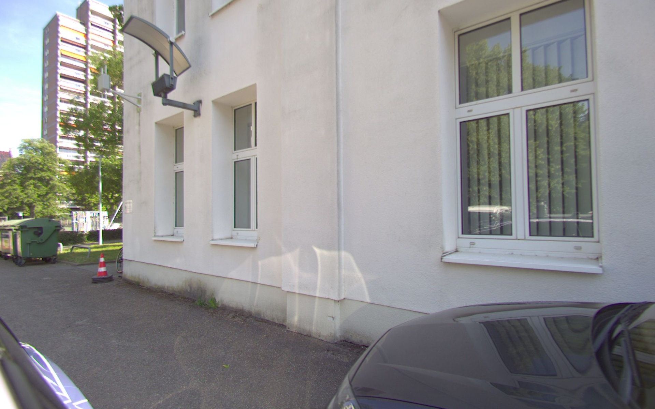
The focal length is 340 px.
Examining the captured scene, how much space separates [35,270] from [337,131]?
10.6 m

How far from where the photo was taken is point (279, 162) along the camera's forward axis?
14.7ft

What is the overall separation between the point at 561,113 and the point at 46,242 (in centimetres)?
1340

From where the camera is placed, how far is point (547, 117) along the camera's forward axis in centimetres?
328

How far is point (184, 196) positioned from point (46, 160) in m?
57.2

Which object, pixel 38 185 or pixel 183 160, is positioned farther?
pixel 38 185

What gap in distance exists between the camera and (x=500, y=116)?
3.32 metres

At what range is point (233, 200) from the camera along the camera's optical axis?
574 centimetres

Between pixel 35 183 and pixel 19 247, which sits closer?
pixel 19 247

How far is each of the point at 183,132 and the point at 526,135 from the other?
5.30m

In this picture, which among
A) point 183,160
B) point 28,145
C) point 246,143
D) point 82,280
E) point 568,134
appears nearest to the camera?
point 568,134

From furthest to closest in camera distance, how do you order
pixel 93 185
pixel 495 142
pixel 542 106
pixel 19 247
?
pixel 93 185 > pixel 19 247 > pixel 495 142 > pixel 542 106

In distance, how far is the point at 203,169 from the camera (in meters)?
5.61

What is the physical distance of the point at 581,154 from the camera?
10.4ft

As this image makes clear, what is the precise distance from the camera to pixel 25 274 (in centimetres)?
902

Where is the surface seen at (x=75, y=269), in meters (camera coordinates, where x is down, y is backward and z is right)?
(1.89, -9.96, -7.24)

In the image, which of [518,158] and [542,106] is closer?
[542,106]

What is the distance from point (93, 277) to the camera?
8318mm

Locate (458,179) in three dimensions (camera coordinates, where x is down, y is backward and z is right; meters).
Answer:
(-0.23, -3.36, 1.34)

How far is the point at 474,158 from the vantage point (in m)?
3.61

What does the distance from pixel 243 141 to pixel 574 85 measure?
483 cm

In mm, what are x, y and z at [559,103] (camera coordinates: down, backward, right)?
(-832, -2913, 2034)

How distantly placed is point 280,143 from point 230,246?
2.05m
